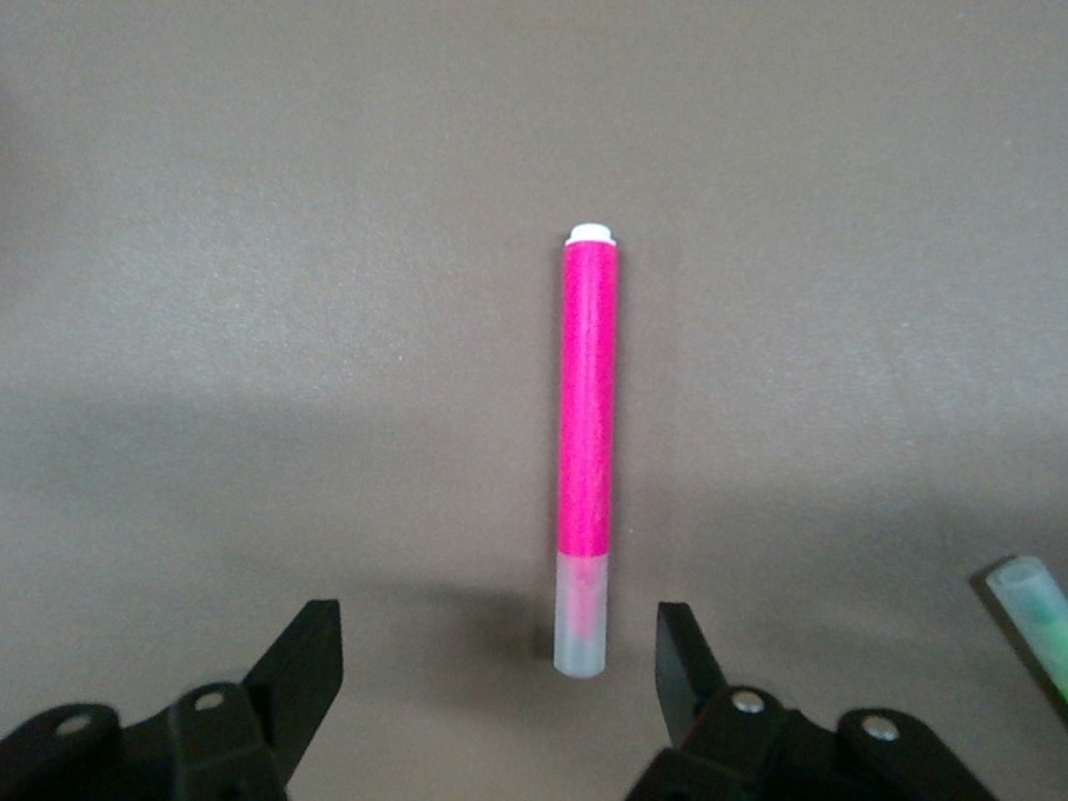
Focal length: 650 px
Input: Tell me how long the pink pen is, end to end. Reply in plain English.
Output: Along its longest axis, the pink pen measures 13 cm.
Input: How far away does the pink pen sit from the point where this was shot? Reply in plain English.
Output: From the viewpoint of this photo, the pink pen is 19 cm away.
